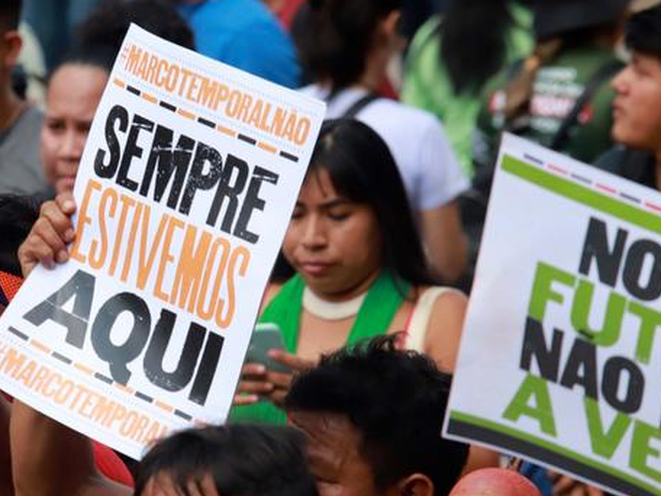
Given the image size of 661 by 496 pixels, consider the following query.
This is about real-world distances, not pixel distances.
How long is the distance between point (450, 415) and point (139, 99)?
180 centimetres

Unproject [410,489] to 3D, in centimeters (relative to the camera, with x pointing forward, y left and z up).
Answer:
(941, -16, -47)

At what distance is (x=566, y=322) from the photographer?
7.25m

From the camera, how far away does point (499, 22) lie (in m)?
18.3

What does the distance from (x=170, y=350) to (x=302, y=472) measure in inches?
43.3

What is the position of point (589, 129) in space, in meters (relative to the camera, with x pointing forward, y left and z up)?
(16.09, -0.86, 0.39)

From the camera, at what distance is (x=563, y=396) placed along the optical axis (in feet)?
23.7

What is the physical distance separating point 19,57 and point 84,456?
8058 mm

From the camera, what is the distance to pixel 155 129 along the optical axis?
886 cm

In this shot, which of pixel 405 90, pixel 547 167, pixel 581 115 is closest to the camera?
pixel 547 167

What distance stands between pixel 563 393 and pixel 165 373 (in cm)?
154

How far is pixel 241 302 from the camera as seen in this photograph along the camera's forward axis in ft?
28.1

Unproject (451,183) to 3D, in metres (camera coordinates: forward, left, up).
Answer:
(15.20, -0.38, 0.20)

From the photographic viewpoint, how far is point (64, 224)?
29.1ft

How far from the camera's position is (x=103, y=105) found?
8939 mm

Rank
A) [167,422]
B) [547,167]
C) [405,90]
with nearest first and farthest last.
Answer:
[547,167], [167,422], [405,90]

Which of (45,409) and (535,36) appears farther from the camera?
(535,36)

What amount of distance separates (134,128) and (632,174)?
548 centimetres

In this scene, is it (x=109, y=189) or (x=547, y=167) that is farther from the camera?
(x=109, y=189)

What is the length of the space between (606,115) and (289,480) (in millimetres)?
8594

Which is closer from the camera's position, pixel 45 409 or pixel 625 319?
pixel 625 319

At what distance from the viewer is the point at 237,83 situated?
875cm

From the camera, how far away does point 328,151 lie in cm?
1184
